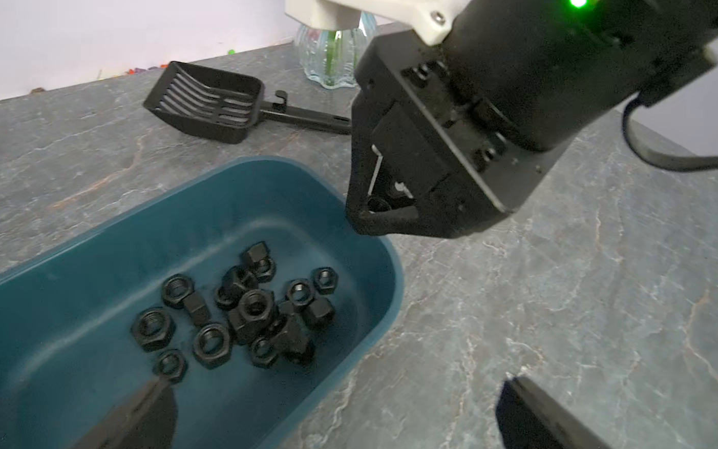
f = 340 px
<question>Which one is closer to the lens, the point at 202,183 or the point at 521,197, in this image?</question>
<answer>The point at 521,197</answer>
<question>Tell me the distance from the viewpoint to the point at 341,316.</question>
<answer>Approx. 26.9 centimetres</answer>
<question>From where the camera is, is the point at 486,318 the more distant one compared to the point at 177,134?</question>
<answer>Nope</answer>
